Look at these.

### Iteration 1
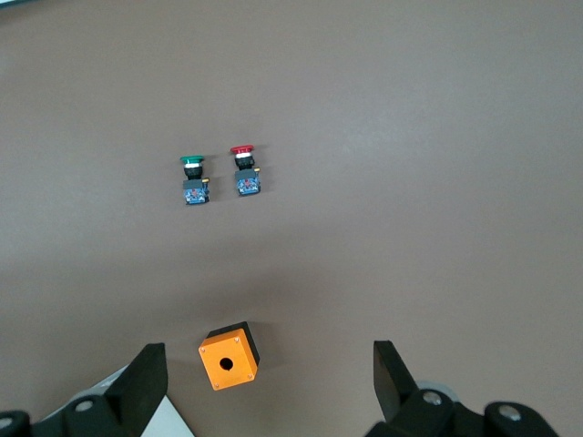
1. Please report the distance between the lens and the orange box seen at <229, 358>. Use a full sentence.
The orange box seen at <229, 358> sits 56.9 cm from the camera.

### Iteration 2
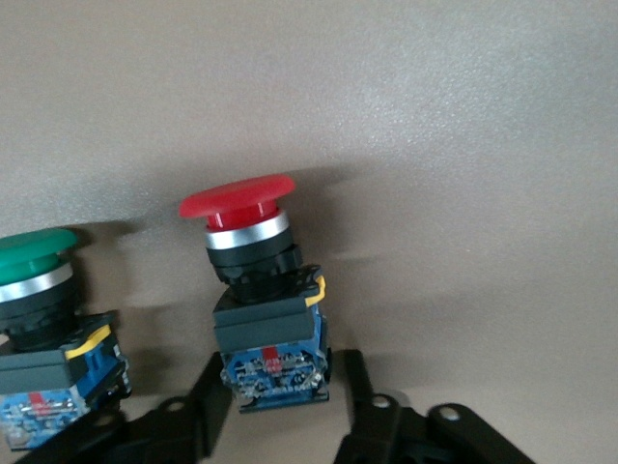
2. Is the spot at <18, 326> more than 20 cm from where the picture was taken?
no
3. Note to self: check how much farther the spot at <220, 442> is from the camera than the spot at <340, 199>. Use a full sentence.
The spot at <220, 442> sits deeper in the scene than the spot at <340, 199>, by 2.5 cm.

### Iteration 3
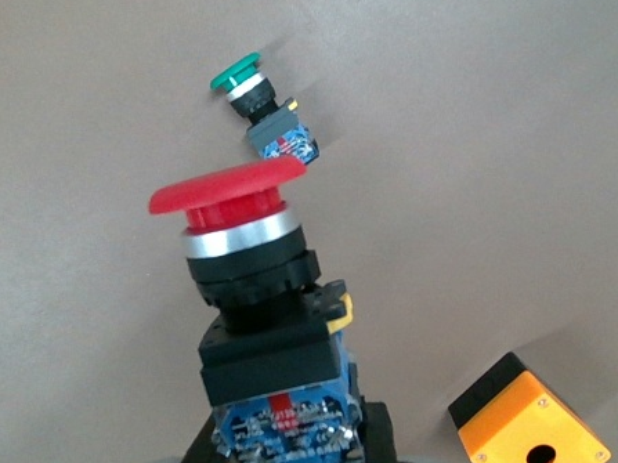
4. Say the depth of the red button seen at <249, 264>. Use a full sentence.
Judging by eye, the red button seen at <249, 264> is 12.4 cm from the camera.
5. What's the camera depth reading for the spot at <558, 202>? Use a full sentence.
From the lens, the spot at <558, 202> is about 38.5 cm away.
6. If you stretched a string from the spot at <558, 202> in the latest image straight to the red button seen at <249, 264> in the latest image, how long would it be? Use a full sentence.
The vector from the spot at <558, 202> in the latest image to the red button seen at <249, 264> in the latest image has a length of 32.8 cm.
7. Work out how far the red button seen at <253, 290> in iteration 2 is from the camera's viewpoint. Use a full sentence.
The distance from the camera to the red button seen at <253, 290> in iteration 2 comes out to 12.5 cm.

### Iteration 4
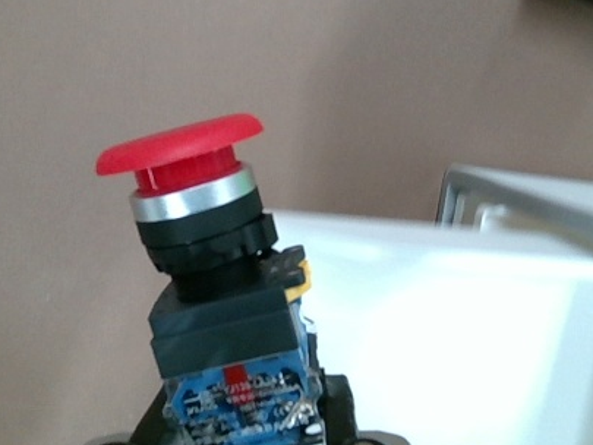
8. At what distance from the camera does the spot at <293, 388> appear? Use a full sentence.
Looking through the camera, the spot at <293, 388> is about 13.1 cm away.
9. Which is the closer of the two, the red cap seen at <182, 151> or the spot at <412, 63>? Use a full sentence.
Of the red cap seen at <182, 151> and the spot at <412, 63>, the one in front from the camera's view is the red cap seen at <182, 151>.
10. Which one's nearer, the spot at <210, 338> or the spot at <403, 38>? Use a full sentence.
Looking at the spot at <210, 338> and the spot at <403, 38>, the camera sits closer to the spot at <210, 338>.
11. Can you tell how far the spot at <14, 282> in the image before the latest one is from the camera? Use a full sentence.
Seen from the camera, the spot at <14, 282> in the image before the latest one lies at a depth of 40.0 cm.
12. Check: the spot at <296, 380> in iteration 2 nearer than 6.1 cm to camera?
no
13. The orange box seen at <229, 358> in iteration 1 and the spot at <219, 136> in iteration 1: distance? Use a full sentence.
The estimated distance from the spot at <219, 136> in iteration 1 to the orange box seen at <229, 358> in iteration 1 is 36.5 cm.
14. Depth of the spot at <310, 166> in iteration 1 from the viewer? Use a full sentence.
The spot at <310, 166> in iteration 1 has a depth from the camera of 58.3 cm.
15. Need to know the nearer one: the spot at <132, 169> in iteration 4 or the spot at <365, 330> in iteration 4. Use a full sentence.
Between the spot at <132, 169> in iteration 4 and the spot at <365, 330> in iteration 4, the one more in the foreground is the spot at <132, 169> in iteration 4.
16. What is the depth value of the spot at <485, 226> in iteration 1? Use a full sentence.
The photo places the spot at <485, 226> in iteration 1 at a depth of 57.6 cm.
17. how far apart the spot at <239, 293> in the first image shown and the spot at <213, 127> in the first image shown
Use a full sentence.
Measured point to point, the spot at <239, 293> in the first image shown and the spot at <213, 127> in the first image shown are 28.7 cm apart.
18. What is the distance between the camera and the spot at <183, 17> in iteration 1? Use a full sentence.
The photo places the spot at <183, 17> in iteration 1 at a depth of 56.6 cm.
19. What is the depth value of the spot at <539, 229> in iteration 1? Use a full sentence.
The spot at <539, 229> in iteration 1 is at a depth of 57.1 cm.
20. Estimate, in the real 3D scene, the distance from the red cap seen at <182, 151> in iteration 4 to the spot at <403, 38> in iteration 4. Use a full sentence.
In the real scene, the red cap seen at <182, 151> in iteration 4 and the spot at <403, 38> in iteration 4 are separated by 29.5 cm, point to point.
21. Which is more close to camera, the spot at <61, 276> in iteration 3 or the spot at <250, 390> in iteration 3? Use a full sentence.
Comparing the spot at <61, 276> in iteration 3 with the spot at <250, 390> in iteration 3, the nearer to the camera is the spot at <250, 390> in iteration 3.
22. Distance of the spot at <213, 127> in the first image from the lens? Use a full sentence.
The spot at <213, 127> in the first image appears at a camera distance of 58.5 cm.
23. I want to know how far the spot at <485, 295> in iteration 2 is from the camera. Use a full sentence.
The spot at <485, 295> in iteration 2 lies at roughly 14.4 cm from the camera.
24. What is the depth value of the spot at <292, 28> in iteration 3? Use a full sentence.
In camera coordinates, the spot at <292, 28> in iteration 3 has a depth of 35.5 cm.
